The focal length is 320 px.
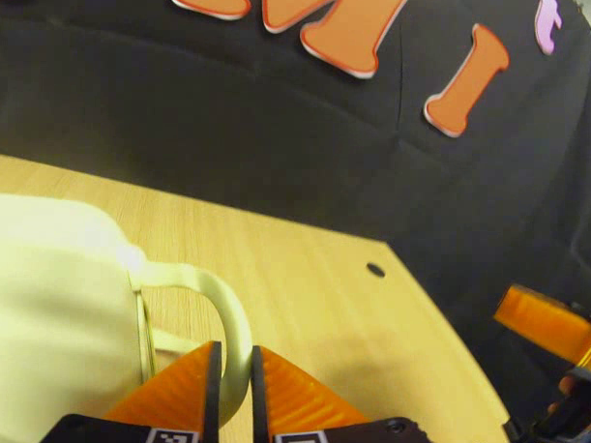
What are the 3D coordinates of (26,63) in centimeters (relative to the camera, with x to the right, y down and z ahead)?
(-43.1, -30.5, 30.1)

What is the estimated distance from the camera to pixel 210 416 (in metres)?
0.076

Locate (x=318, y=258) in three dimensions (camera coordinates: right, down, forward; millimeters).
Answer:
(57, 100, 729)

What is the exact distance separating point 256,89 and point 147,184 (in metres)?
0.301

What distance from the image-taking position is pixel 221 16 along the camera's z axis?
0.370 meters

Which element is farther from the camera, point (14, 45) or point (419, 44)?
point (419, 44)

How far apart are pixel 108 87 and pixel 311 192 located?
476mm

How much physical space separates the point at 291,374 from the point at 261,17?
51.4 cm

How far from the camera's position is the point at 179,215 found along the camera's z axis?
626mm

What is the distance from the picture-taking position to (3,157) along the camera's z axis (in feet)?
1.392

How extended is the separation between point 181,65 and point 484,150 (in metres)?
0.747

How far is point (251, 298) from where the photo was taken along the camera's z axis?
0.530m

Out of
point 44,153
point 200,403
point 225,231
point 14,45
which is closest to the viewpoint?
point 200,403

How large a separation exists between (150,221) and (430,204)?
699 mm

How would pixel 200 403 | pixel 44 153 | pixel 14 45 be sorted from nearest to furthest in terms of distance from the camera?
pixel 200 403 < pixel 14 45 < pixel 44 153

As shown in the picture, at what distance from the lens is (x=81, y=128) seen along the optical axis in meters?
0.430

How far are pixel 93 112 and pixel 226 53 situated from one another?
0.258 m

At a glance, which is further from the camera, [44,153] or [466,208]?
[466,208]

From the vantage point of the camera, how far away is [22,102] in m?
0.346

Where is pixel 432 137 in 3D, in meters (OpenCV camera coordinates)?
(0.323, -0.210, 0.641)

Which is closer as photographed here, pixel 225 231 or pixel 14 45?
pixel 14 45

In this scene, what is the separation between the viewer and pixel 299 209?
0.710 m

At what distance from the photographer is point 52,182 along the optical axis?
1.602 ft
